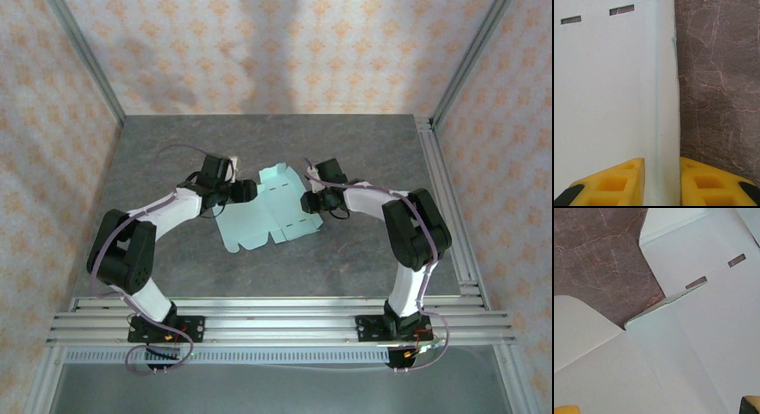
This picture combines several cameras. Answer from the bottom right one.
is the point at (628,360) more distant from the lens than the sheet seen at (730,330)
No.

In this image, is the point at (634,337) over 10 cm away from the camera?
Yes.

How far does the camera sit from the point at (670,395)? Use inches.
7.2 in.

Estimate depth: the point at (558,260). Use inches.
6.6 in.

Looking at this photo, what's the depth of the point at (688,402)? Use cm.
18.8 cm.

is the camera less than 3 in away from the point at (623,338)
No.

